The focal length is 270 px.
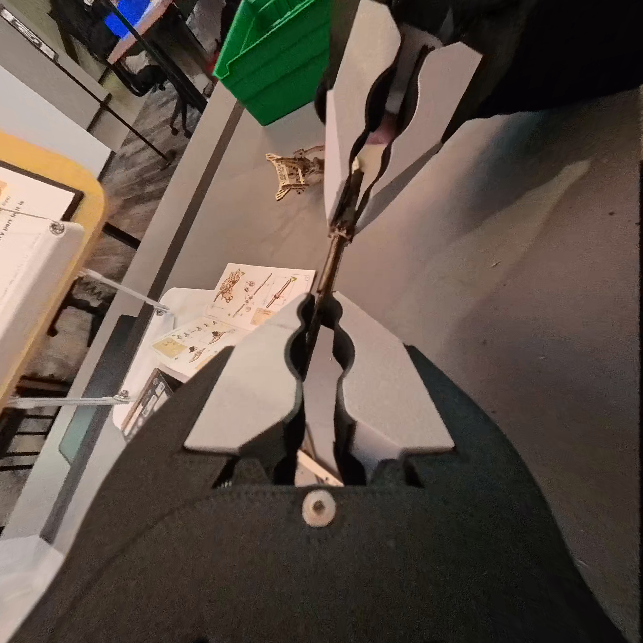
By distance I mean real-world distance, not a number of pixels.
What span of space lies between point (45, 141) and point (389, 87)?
5.037 metres

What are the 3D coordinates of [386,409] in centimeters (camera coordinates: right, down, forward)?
(1.7, 2.4, 7.2)

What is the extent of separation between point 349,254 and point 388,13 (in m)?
0.184

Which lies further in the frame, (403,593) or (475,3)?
(475,3)

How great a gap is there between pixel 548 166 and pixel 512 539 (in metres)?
0.286

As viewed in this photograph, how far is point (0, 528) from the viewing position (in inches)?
46.79

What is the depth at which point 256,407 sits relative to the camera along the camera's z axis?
7.3 cm

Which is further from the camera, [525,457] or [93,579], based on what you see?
[525,457]

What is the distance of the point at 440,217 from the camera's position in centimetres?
25.7

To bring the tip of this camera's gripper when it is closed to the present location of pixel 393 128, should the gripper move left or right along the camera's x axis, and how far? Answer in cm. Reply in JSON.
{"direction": "right", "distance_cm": 5.0}

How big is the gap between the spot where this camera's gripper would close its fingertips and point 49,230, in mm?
274

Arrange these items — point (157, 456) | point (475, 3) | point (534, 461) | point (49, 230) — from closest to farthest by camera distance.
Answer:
point (157, 456), point (475, 3), point (534, 461), point (49, 230)

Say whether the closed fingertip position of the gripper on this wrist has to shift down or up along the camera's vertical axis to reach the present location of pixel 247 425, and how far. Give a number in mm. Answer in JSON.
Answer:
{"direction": "down", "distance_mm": 42}

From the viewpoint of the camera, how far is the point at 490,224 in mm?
231

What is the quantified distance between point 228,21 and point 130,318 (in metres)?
2.795

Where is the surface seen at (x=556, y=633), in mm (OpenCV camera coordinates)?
(32, 43, 37)

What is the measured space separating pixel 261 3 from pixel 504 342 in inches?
27.23

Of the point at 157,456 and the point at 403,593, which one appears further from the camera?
the point at 157,456

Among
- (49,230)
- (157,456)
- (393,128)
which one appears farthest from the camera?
(49,230)

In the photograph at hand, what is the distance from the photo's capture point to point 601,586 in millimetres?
139

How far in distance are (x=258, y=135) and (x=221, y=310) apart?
35.3 centimetres

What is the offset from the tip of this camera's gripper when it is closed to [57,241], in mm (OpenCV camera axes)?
(-241, -57, 95)

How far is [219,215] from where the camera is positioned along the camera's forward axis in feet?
1.534

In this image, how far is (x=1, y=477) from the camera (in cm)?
215.4

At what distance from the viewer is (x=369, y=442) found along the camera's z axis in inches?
2.61

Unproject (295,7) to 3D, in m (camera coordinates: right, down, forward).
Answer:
(-0.046, -0.553, 0.475)

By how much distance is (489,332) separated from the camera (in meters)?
0.204
